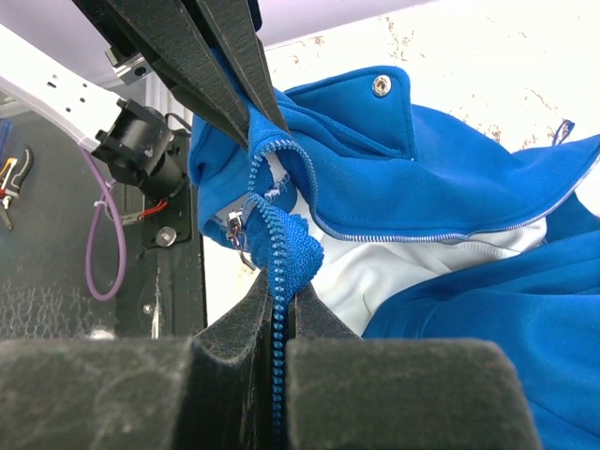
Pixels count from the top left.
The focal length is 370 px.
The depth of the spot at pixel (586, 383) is 9.4 in.
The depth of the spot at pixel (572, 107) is 19.2 in.
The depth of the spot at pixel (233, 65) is 5.7 in.
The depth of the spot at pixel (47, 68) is 14.7 in.
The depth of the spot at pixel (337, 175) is 8.4 in.
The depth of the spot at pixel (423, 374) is 1.2 in.
